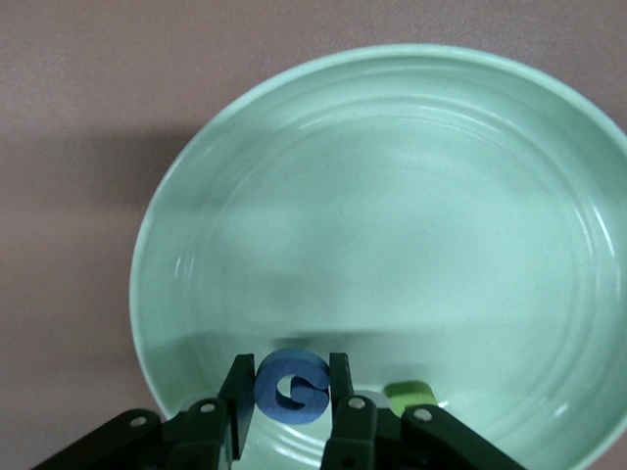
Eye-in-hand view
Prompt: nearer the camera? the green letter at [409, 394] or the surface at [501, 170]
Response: the surface at [501, 170]

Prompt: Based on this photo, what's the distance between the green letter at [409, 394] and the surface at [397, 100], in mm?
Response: approximately 124 millimetres

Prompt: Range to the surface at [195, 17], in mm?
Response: approximately 136 millimetres

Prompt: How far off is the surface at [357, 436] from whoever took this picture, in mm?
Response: approximately 98 millimetres

